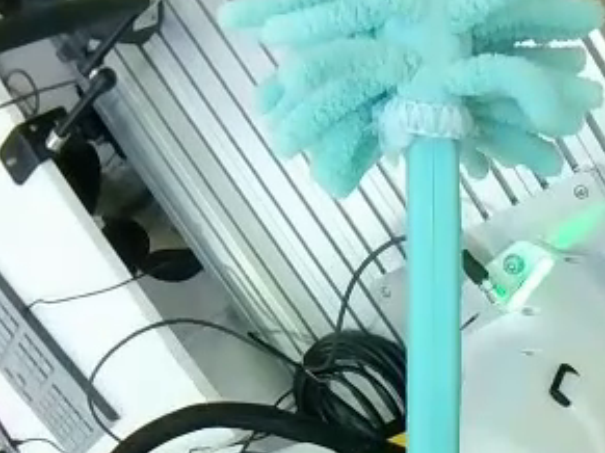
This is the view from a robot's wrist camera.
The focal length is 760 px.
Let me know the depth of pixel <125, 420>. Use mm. 772 millimetres
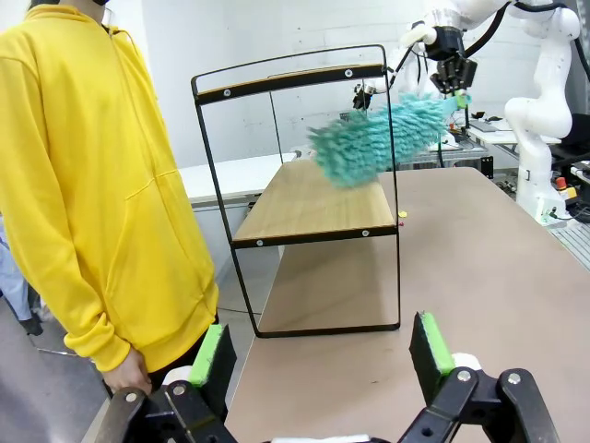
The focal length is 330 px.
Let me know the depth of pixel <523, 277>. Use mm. 480 millimetres
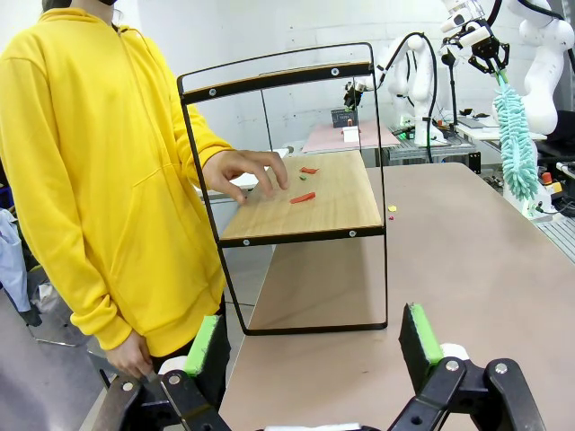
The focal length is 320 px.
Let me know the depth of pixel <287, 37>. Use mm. 2996 millimetres
